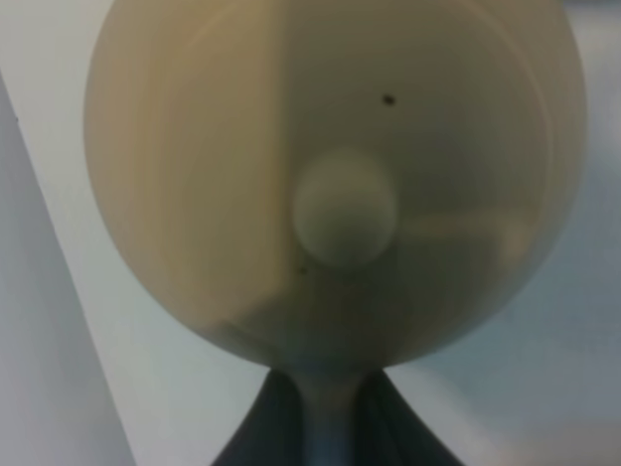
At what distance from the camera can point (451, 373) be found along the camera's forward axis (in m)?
0.210

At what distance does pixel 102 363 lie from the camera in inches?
13.39

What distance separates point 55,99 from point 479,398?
22.1cm

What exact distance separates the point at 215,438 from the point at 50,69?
194mm

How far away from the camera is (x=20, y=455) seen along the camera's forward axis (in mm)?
321

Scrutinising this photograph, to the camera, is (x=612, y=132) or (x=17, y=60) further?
(x=17, y=60)

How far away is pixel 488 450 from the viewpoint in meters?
0.213

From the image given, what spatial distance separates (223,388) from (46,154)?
0.145 m

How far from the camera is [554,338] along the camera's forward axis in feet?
0.588

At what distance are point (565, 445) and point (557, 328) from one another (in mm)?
42

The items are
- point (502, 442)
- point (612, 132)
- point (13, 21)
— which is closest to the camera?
point (612, 132)

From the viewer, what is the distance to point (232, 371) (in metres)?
0.278

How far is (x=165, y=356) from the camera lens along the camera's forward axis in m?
0.307

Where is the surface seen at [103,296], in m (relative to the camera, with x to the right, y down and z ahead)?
(-0.109, 0.033, 0.319)

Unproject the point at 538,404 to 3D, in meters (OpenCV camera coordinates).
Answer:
(0.072, 0.054, 0.193)

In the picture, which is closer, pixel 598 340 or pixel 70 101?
pixel 598 340

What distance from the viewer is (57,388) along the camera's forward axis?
330mm

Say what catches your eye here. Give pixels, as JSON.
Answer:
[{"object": "brown teapot", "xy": [329, 183]}]
